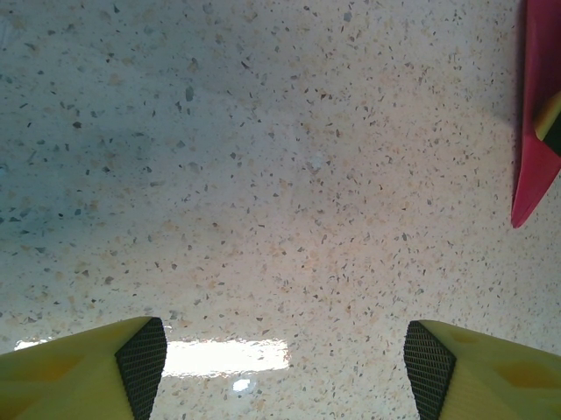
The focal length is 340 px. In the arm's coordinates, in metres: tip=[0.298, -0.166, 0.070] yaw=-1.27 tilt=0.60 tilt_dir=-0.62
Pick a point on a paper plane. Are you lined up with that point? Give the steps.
Paper plane: at (530, 166)
Spot straight below the gripper: (218, 273)
Offset right in the image ≈ 0.218 m
Offset up in the image ≈ 0.048 m
Image right, in the arm's axes = (cos(yaw), sin(yaw)) = (cos(-1.27), sin(-1.27)) = (0.296, -0.955)
Image up, in the arm's axes = (-sin(yaw), cos(yaw)) = (0.955, 0.296)
Move = offset right × image right + offset up × image up = 0.218 × (0.296, -0.955) + 0.048 × (0.955, 0.296) = (0.110, -0.194) m
Goal = tip + move = (0.298, -0.166) + (0.110, -0.194) = (0.408, -0.360) m
Length of the move = √(0.110² + (-0.194)²) = 0.223 m
Lined up (within 0.02 m)? 0.223 ≥ 0.02, so no
